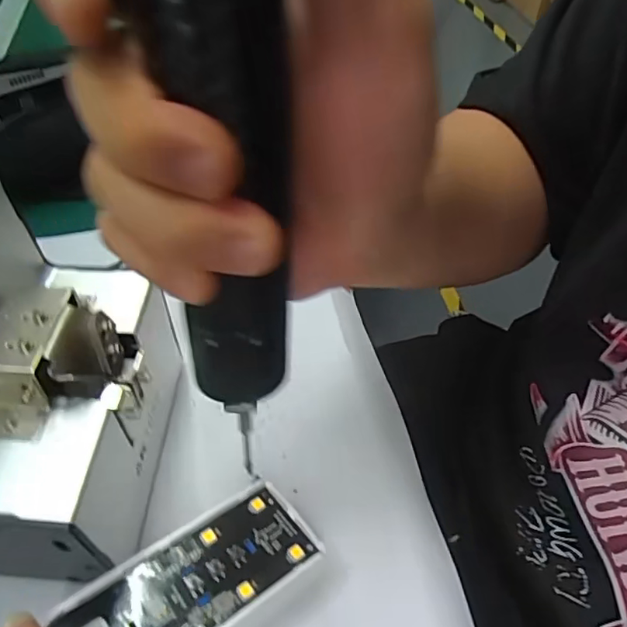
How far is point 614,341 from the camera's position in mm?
271

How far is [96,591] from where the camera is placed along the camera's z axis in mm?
195

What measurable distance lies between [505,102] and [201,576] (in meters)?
0.293

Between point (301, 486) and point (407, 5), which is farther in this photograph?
point (301, 486)

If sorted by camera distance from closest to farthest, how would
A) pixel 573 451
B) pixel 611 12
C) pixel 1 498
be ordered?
pixel 1 498
pixel 611 12
pixel 573 451

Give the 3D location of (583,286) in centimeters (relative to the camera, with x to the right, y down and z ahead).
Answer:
(13.9, -1.4, 28.3)

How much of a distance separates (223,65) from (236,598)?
0.186 m

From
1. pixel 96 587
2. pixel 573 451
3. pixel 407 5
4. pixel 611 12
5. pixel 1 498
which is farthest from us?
pixel 573 451

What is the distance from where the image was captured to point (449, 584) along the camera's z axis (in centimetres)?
24.8

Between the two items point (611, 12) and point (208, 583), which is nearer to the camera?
point (208, 583)

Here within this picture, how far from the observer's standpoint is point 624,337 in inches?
10.45

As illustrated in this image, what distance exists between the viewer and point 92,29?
4.43 inches

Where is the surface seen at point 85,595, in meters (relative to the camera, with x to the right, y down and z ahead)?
(-0.088, 0.109, 0.193)

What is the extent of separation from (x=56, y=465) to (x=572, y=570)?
0.278 metres

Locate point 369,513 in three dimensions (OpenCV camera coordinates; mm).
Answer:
(27, 100, 263)

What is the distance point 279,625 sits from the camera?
0.731 ft

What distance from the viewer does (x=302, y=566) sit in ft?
0.694

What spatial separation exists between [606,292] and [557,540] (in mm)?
153

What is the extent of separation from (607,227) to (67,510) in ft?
0.880

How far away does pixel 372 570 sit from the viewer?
0.799ft

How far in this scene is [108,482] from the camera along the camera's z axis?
21.4cm

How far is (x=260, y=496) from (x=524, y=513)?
186 millimetres
